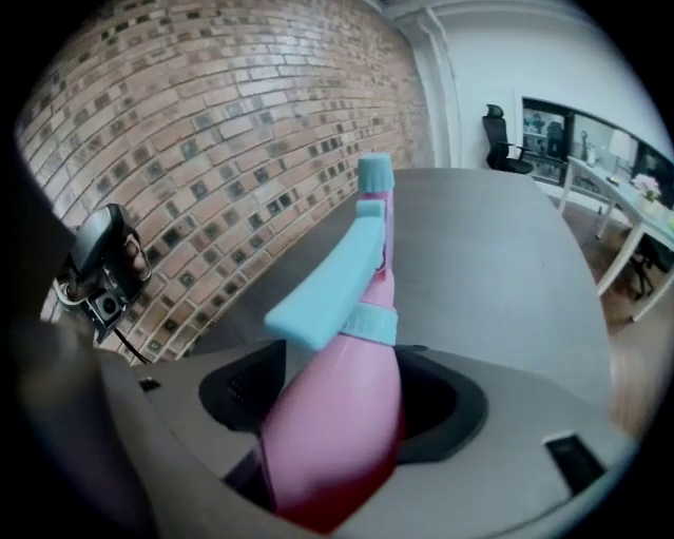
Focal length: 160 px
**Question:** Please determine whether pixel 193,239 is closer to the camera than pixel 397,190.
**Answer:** yes

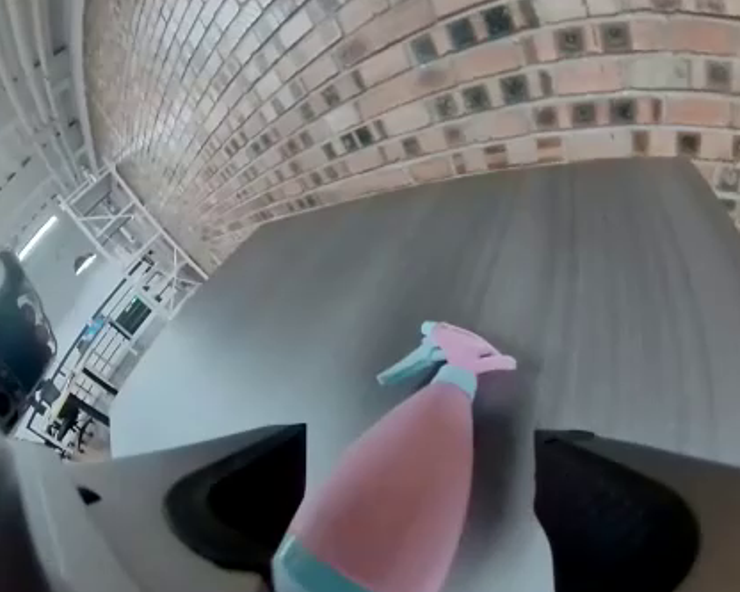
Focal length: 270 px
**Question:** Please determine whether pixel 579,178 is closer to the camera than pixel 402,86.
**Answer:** yes

